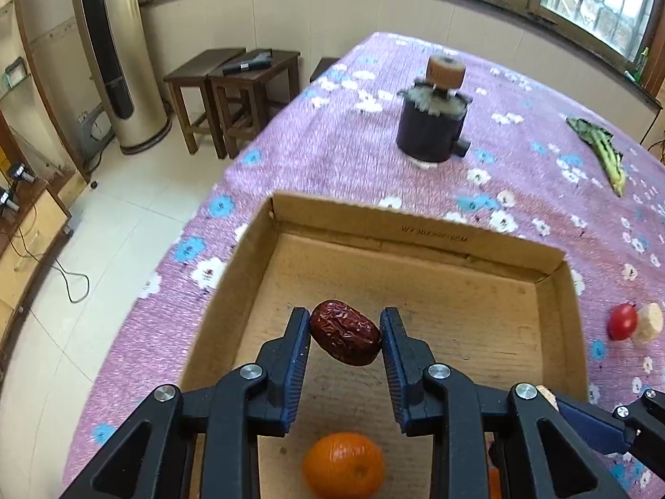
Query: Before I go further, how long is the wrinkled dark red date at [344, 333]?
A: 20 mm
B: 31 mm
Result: B: 31 mm
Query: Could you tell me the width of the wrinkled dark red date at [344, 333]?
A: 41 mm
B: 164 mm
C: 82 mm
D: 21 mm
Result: D: 21 mm
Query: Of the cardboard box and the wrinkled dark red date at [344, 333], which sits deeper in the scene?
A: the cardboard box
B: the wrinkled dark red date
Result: A: the cardboard box
